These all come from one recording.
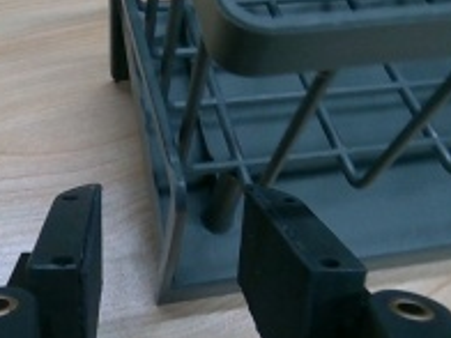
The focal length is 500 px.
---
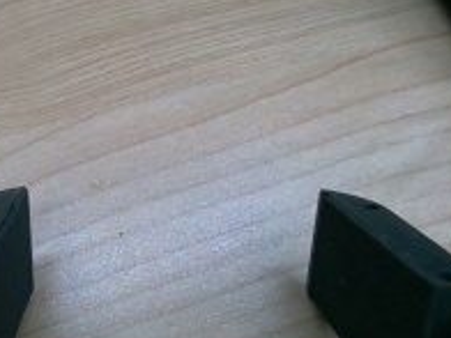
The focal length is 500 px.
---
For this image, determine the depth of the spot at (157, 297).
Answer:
10.6cm
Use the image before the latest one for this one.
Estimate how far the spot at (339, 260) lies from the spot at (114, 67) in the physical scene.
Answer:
13.7cm
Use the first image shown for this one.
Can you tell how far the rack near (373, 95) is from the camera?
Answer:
19.0cm
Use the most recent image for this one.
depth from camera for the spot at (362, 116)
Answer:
14.3cm
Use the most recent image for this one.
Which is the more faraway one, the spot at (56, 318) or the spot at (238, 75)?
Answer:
the spot at (238, 75)
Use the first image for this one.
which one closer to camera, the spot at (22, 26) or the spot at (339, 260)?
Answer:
the spot at (339, 260)
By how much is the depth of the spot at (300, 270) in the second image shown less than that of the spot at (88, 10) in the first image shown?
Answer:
9.7cm
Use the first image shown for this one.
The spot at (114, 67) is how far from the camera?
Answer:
18.9cm
